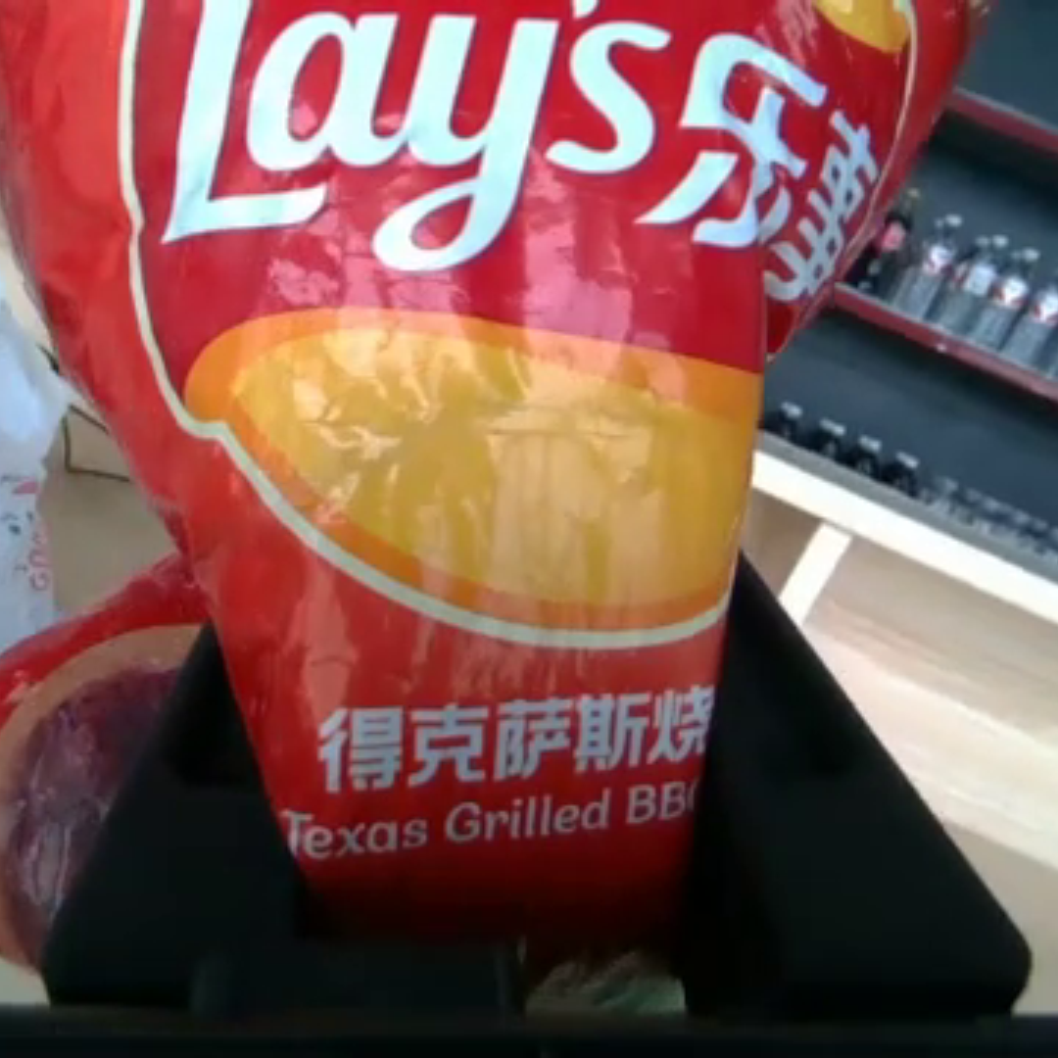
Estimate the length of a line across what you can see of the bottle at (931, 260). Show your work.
Actual size ≈ 24.8 cm
Endpoints: (903, 312), (957, 215)
Size in the image = sqrt((957 - 903)^2 + (312 - 215)^2) = 111 px
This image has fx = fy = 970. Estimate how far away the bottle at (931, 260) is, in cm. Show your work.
Distance = focal length * actual size / size in the image = 970 * 24.8 / 111 = 216.7 cm
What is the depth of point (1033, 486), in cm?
229.0
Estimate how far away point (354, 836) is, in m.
0.073
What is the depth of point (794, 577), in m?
0.524
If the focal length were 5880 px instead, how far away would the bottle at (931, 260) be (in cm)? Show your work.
Distance = focal length * actual size / size in the image = 5880 * 24.8 / 111 = 1313.7 cm
